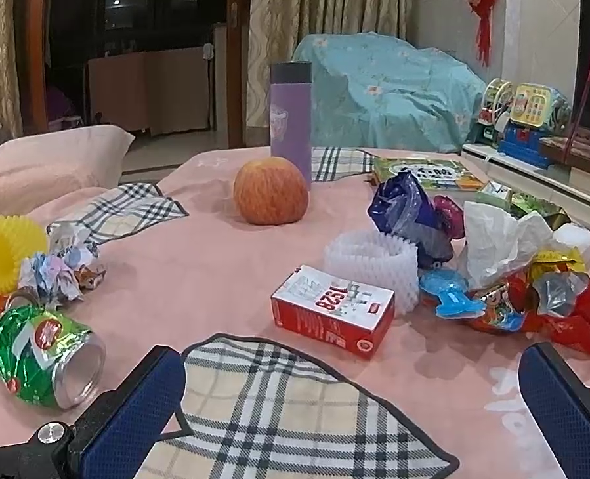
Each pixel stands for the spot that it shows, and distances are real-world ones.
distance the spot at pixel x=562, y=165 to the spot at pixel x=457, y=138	2 ft
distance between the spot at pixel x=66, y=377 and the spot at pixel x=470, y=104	6 ft
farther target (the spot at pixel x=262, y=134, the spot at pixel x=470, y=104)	the spot at pixel x=262, y=134
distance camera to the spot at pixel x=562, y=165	4 ft
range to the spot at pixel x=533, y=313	1 ft
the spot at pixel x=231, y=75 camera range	8 ft
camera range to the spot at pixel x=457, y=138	6 ft
